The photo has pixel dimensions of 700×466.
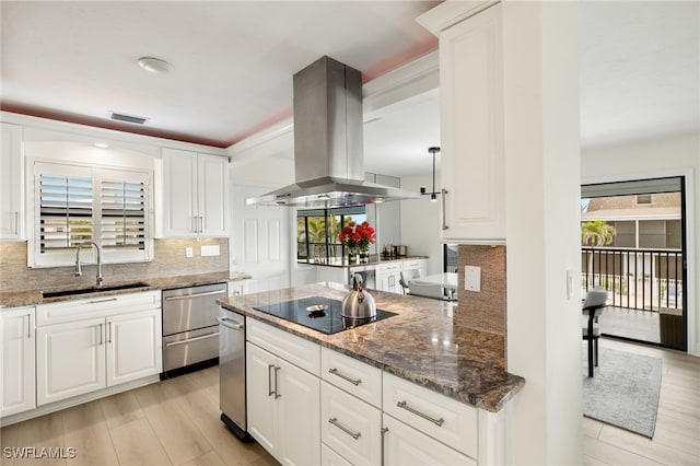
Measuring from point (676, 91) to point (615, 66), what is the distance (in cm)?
93

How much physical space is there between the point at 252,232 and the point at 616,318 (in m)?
5.89

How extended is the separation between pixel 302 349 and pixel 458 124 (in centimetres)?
138

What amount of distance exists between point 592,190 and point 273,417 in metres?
5.08

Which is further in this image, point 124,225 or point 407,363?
point 124,225

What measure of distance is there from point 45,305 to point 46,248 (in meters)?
0.65

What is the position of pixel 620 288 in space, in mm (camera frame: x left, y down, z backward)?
(-4934, 1007, -6289)

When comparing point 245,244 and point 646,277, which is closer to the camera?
point 245,244

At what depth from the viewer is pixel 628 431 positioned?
256 cm

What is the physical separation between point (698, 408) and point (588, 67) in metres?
2.93

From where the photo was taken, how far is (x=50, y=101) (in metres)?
2.88

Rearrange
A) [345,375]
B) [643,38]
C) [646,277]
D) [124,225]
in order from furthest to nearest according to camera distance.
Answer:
1. [646,277]
2. [124,225]
3. [643,38]
4. [345,375]

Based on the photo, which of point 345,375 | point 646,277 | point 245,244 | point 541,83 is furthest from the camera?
point 646,277

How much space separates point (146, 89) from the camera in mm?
2680

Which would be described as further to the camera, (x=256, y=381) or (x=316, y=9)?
(x=256, y=381)

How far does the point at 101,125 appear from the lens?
351cm

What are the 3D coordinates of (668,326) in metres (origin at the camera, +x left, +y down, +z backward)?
(-3.97, 1.17, -4.30)

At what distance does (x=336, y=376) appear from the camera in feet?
5.44

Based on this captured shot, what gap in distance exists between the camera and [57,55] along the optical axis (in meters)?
2.16

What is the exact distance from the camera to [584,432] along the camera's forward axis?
2553mm

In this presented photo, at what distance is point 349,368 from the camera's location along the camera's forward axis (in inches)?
62.6

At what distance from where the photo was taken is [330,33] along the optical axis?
1988 mm

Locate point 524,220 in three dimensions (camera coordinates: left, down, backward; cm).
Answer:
(-66, -5, -131)
